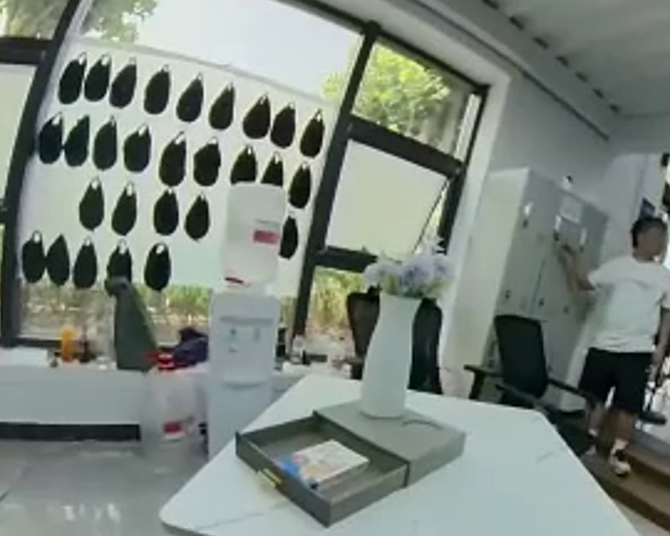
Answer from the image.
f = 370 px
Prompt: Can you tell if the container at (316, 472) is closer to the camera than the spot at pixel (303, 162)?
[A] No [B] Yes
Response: B

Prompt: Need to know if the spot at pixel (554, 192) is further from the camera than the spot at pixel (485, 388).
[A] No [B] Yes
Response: B

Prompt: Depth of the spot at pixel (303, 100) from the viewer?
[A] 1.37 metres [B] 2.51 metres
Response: B

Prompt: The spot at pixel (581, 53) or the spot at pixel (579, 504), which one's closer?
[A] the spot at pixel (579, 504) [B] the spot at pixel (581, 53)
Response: A

